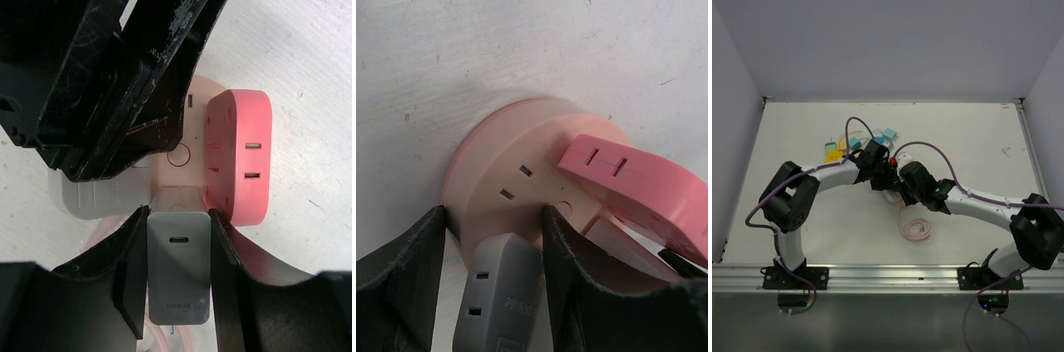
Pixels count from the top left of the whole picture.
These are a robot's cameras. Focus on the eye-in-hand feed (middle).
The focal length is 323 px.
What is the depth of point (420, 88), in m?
0.128
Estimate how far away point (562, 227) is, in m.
0.111
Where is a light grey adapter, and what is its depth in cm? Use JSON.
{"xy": [495, 294], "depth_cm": 10.9}
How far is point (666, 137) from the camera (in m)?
0.217
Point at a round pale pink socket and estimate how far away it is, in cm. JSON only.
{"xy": [507, 162], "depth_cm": 12.8}
